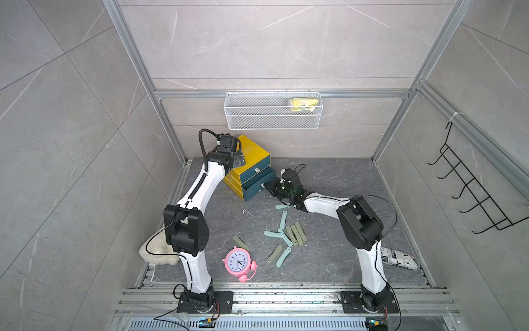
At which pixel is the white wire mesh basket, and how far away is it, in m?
(287, 111), 0.912 m
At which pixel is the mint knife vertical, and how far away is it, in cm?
(283, 221), 96.0 cm
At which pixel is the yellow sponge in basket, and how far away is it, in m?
(298, 104), 0.865 m
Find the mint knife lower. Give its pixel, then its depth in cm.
(280, 262), 84.4 cm
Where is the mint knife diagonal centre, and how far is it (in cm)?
(287, 242), 89.7 cm
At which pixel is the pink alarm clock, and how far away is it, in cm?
(238, 261), 82.2 cm
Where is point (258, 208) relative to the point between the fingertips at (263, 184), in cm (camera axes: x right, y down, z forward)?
-2.9, 12.5, 4.5
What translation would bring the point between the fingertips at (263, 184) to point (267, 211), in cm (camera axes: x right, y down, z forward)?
1.8, 13.9, 3.7
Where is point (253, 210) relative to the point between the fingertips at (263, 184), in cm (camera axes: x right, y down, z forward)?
-5.2, 13.4, 3.8
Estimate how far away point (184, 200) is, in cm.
51.9
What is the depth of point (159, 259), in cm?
81.4
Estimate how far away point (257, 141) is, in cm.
117.6
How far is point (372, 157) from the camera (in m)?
1.26
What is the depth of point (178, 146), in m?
1.17
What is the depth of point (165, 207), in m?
0.50
